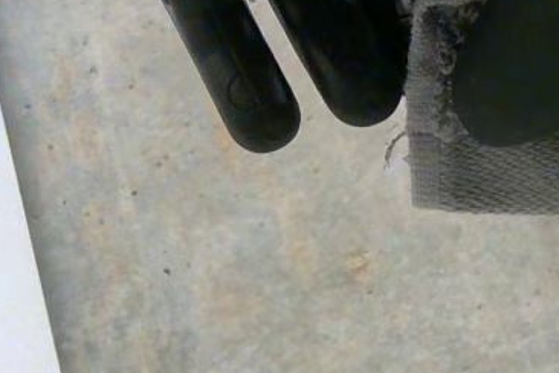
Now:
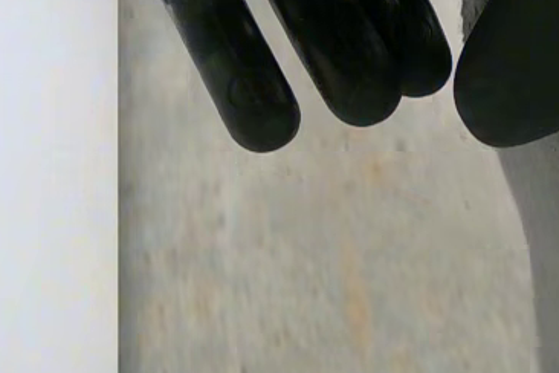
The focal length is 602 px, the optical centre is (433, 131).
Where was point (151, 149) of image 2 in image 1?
[13, 7]
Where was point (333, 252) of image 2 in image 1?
[200, 92]
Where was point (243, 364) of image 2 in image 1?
[132, 185]
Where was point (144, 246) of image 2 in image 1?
[24, 96]
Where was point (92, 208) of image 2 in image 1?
out of view
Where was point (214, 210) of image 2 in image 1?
[86, 61]
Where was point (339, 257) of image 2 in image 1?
[206, 95]
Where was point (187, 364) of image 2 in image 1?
[82, 189]
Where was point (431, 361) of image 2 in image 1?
[288, 170]
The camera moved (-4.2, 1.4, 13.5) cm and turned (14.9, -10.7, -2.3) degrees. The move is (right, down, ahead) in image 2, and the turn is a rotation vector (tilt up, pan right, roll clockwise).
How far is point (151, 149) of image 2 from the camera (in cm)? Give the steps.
Same point in image 1: (13, 7)
Lens distortion: too large to triangulate
Depth by eye ~ 65.9 cm
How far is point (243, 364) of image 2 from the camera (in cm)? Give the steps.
Same point in image 1: (132, 185)
Lens distortion: small
Without the rotation = (132, 185) rotated by (-14.9, 10.7, 2.3) degrees = (245, 330)
Shift in y = 330 - 364 = -34 px
Pixels from centre = 330 - 131 = 199 px
Depth = (focal length * move down - pixels from centre * move ahead) / shift = (602 * 1.4 - 199 * 13.5) / (-34) = (842.8 - 2686.5) / (-34) = -1843.7 / (-34) = 54.2 cm
